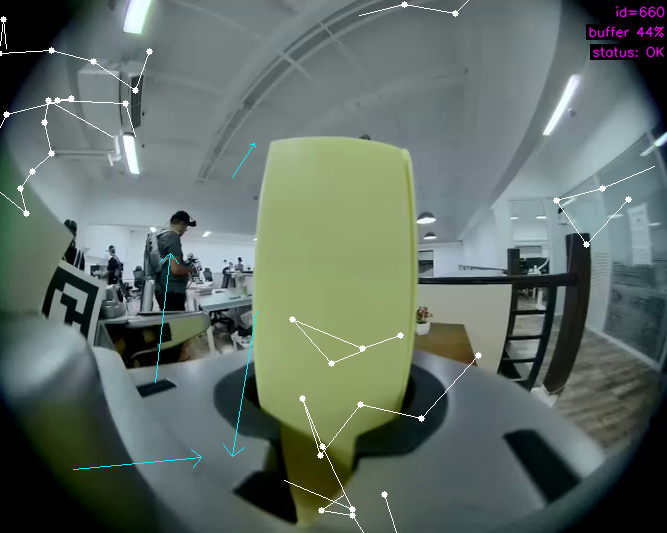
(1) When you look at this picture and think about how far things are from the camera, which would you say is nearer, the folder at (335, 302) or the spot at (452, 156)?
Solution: The folder at (335, 302).
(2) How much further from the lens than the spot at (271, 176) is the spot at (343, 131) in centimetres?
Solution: 223 cm.
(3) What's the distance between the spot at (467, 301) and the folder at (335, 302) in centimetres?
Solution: 108 cm.
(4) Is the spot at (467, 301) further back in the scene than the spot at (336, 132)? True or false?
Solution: False.
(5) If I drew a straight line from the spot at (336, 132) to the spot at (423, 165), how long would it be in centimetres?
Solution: 206 cm.
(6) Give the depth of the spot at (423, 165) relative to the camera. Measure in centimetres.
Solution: 292 cm.
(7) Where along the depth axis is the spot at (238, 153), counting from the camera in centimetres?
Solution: 254 cm.
